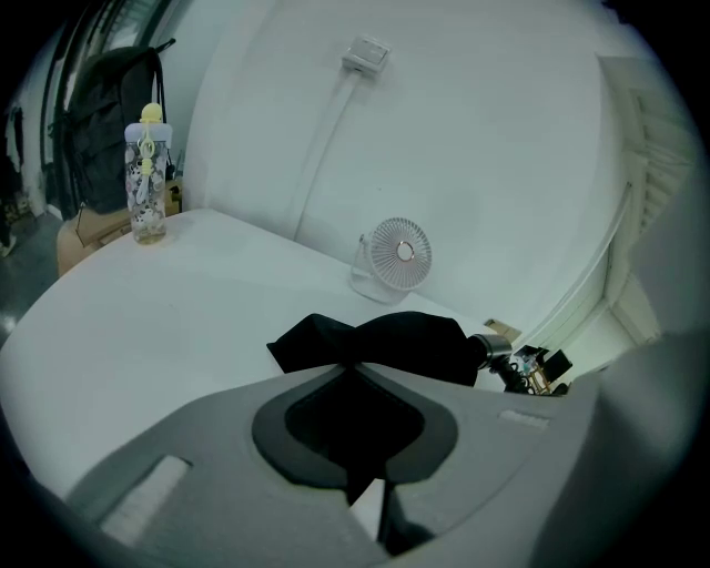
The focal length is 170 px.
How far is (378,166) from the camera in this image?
36.9cm

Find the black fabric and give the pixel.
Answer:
(382,342)

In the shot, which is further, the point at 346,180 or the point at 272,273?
the point at 346,180

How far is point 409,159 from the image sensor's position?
357mm

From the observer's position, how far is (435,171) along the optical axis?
14.65 inches

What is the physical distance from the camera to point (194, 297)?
187mm

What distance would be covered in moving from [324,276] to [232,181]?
36.2cm

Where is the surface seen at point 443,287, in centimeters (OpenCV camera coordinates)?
(36.1, 2.3, 60.8)

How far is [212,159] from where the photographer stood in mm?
303

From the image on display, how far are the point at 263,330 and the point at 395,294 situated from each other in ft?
0.878

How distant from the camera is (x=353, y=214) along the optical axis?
0.440 metres

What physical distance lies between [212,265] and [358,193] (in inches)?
14.52

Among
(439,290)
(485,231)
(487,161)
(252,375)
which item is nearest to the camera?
(252,375)

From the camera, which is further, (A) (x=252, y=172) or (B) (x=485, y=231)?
(B) (x=485, y=231)

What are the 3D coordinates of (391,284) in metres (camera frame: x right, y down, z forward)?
(0.075, 0.005, 0.307)

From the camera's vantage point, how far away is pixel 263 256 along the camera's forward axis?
32.1 cm

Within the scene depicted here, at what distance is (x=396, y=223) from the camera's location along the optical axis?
31.8 cm

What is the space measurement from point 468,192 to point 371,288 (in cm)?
41.6
